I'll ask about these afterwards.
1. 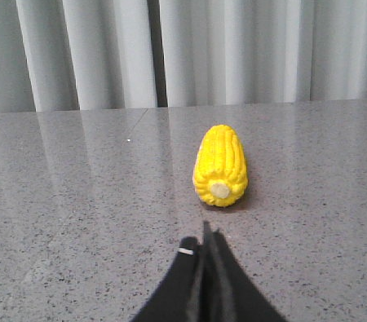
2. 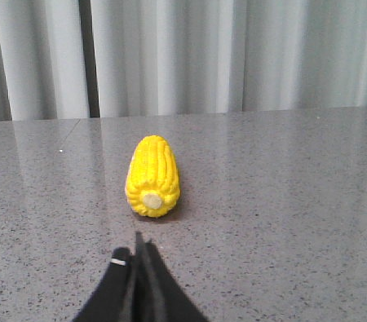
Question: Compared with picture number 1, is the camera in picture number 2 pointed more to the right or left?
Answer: right

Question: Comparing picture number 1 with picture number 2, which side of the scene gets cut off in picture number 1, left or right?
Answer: right

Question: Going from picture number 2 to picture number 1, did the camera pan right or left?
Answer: left

